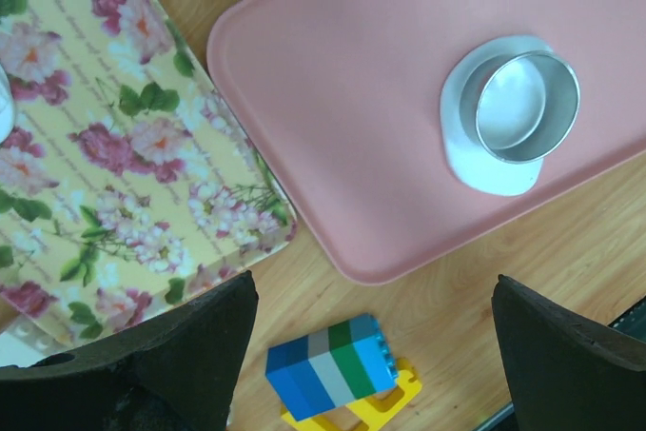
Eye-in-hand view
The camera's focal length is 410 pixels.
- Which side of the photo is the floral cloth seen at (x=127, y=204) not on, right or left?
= right
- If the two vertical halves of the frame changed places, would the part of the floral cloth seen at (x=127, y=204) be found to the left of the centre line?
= no
